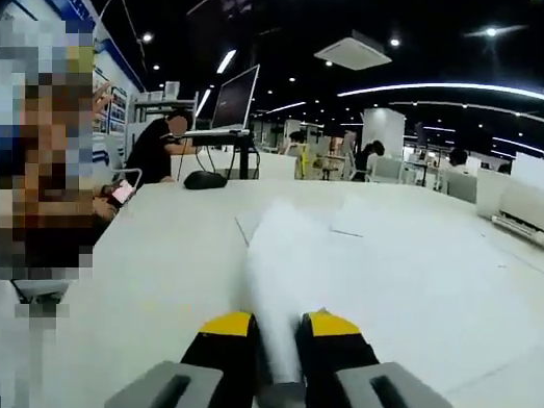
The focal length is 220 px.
depth from camera for the point at (398, 229)
Answer in centimeters.
Answer: 29.1cm
Ranking the point at (185, 248) and the point at (177, 291) by distance from the camera, which comes out farther?
Answer: the point at (185, 248)
Tell me the distance from the viewpoint to the point at (304, 156). Answer in centimeters.
Answer: 268.2cm
Out of the point at (390, 204) and the point at (396, 359), which is closer in?
Answer: the point at (396, 359)
From the point at (398, 229), how far is the point at (390, 204)? Answer in centimeters.
Answer: 18.4cm
How far off is the point at (389, 150) from whoever took this picture? Answer in centimeters.
Answer: 558.7cm
